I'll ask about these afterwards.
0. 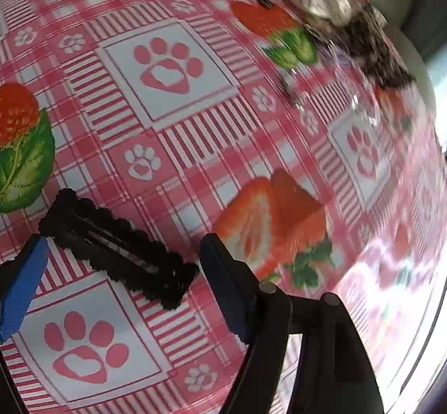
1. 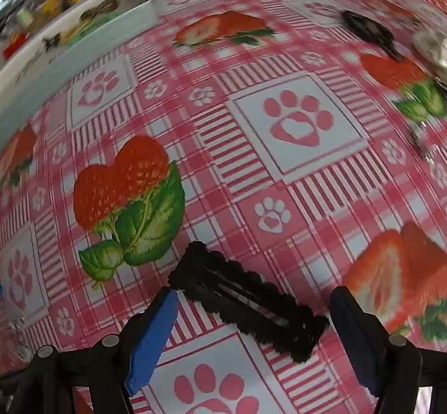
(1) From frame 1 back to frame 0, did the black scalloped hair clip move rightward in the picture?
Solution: No.
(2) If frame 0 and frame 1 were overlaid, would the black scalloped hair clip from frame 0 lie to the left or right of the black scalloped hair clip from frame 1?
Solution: Left.
